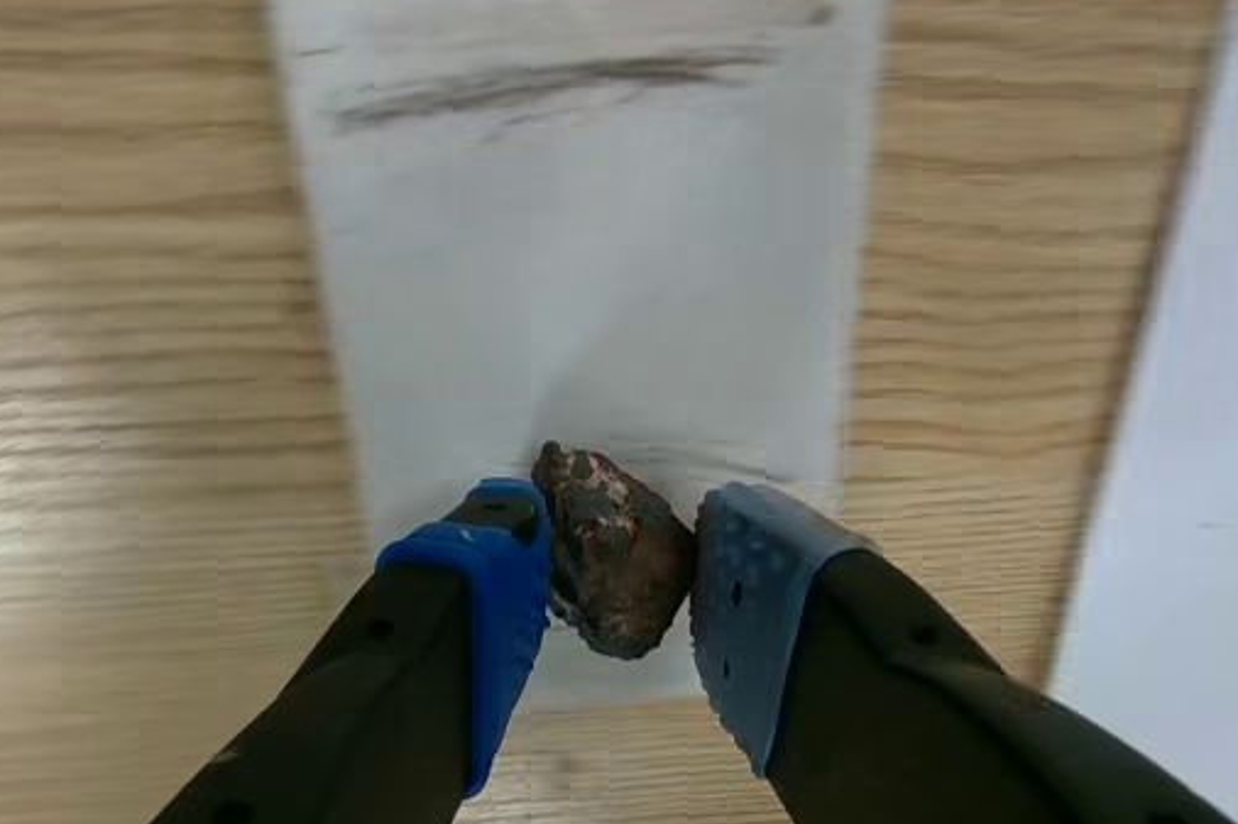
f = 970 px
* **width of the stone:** 2.0 cm
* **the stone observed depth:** 13.1 cm
